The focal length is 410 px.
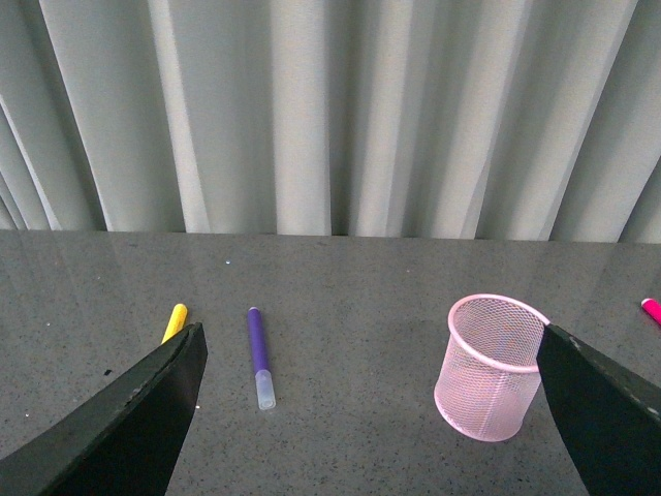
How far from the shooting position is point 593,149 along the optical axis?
2.030 ft

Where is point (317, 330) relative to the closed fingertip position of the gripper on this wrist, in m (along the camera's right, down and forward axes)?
(-0.023, 0.065, 0.370)

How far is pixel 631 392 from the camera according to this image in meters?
0.075

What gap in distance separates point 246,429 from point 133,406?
0.319 meters

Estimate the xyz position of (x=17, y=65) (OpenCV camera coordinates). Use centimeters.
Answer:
(-39.4, -23.7, 51.4)

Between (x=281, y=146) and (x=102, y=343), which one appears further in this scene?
(x=281, y=146)

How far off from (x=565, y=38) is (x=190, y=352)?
626 millimetres

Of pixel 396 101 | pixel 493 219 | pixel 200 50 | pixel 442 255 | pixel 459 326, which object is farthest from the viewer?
pixel 493 219

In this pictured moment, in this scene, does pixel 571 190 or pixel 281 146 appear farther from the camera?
pixel 571 190

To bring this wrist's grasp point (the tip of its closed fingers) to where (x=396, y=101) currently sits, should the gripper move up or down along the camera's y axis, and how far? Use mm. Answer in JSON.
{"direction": "up", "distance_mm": 225}

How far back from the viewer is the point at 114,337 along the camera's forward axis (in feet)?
1.476

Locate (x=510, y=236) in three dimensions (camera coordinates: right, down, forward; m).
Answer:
(0.304, -0.030, 0.692)

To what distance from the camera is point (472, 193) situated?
24.53 inches

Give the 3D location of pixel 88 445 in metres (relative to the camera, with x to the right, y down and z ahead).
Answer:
(-0.036, 0.029, 0.061)

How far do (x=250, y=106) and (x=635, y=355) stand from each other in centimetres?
57.1

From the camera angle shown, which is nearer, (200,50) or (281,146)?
(200,50)

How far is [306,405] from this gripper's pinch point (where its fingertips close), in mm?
307

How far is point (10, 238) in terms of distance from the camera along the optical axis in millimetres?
623

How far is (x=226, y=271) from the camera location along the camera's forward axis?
566mm

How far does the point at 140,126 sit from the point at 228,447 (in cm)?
45.9

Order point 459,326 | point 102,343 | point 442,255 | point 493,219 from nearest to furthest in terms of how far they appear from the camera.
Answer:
point 459,326
point 102,343
point 442,255
point 493,219

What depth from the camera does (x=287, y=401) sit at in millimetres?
387

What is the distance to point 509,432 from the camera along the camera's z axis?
355 mm

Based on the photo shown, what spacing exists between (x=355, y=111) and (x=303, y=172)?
0.115 metres

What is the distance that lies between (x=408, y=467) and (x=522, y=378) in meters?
0.117

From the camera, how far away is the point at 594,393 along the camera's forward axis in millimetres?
81

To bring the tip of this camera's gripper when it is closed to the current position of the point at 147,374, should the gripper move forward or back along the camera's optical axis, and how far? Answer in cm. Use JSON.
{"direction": "back", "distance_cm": 2.4}
